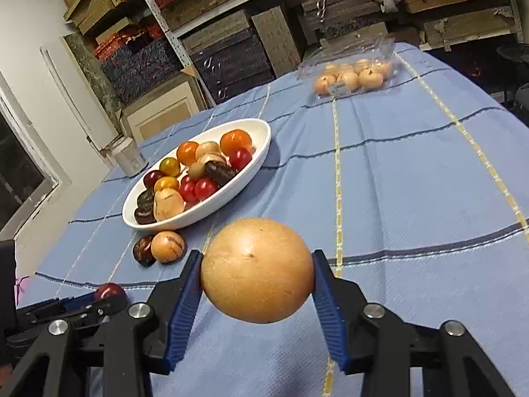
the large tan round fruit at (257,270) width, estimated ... 1.8 in
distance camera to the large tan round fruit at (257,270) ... 3.8 in
